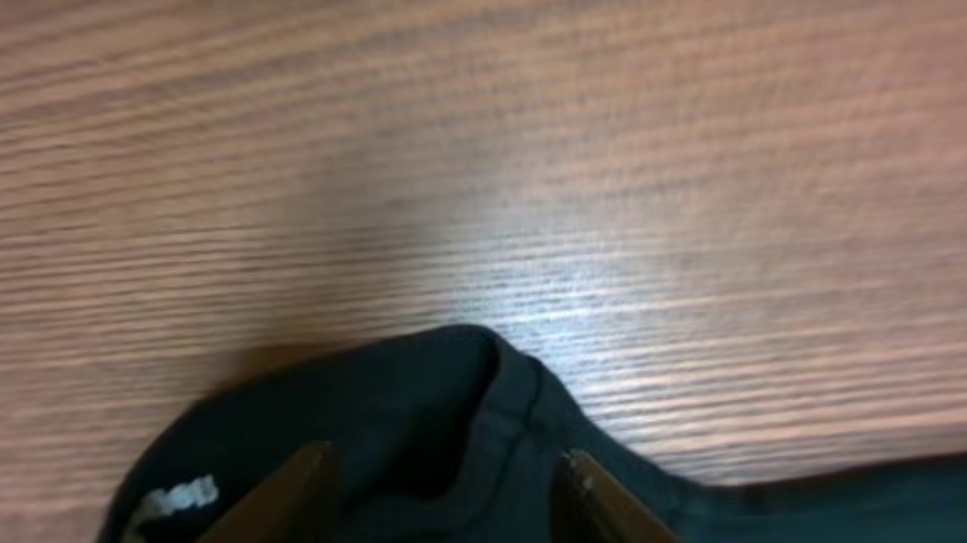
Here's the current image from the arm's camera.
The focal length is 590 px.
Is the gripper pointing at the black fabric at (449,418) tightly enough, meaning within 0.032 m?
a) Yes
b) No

b

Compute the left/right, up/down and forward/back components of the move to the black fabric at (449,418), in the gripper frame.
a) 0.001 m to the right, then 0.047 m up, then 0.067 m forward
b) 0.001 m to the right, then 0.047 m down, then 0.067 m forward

b

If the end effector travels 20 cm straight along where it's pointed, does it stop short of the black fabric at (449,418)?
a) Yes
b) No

b

